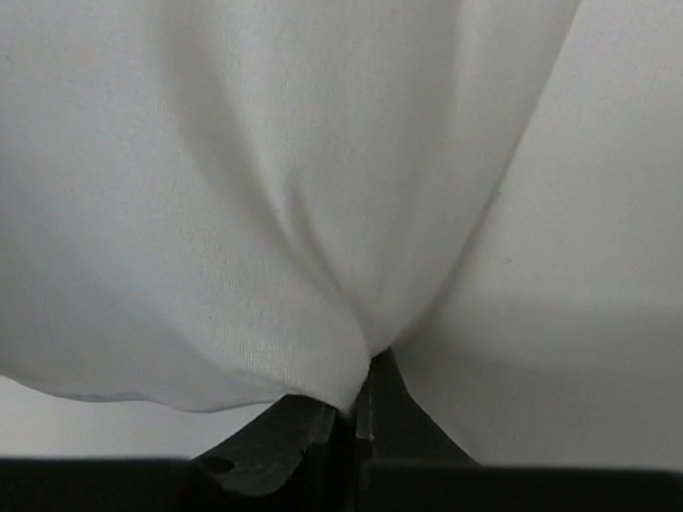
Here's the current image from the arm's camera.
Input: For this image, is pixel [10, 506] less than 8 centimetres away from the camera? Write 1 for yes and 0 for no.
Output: 1
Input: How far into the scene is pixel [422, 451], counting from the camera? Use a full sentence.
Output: Pixel [422, 451] has a depth from the camera of 8.0 centimetres.
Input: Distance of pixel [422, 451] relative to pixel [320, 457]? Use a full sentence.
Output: The 3D distance between pixel [320, 457] and pixel [422, 451] comes to 1.4 centimetres.
